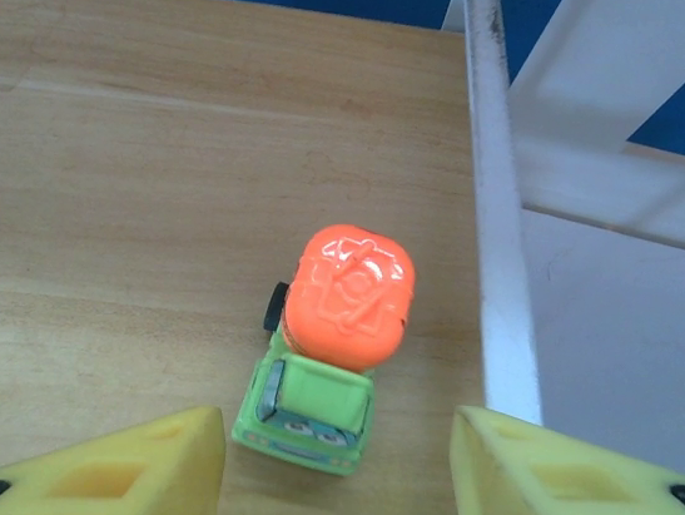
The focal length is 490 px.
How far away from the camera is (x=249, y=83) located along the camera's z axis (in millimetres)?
165

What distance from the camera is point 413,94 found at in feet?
0.566

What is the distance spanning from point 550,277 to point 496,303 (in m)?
0.459

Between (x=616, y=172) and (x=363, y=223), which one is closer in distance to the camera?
(x=363, y=223)

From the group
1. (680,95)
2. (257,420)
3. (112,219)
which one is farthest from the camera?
(680,95)

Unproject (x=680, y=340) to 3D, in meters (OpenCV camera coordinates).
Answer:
(0.358, 0.088, 0.525)

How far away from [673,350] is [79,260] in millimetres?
578

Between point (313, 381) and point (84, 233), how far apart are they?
0.082 metres

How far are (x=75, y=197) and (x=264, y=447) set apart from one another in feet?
0.294

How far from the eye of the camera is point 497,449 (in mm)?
73

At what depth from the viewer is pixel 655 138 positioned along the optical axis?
451mm

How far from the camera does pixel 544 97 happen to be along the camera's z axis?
1.427 feet

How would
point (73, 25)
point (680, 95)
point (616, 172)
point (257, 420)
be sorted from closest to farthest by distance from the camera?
point (257, 420), point (73, 25), point (680, 95), point (616, 172)

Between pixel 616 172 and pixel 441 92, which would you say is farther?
pixel 616 172

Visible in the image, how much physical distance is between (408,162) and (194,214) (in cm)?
6.9

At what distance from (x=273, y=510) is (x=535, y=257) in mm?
492

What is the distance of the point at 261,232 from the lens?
0.142 metres

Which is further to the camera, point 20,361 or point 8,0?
point 8,0

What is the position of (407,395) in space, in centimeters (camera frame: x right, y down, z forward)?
(1.7, 3.5, 12.7)

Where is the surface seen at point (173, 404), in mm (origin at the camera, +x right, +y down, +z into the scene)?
(-41, 36, 119)

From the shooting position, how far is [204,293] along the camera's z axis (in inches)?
5.19

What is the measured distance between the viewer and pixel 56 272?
129mm

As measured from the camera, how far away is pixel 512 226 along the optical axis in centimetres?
12.5
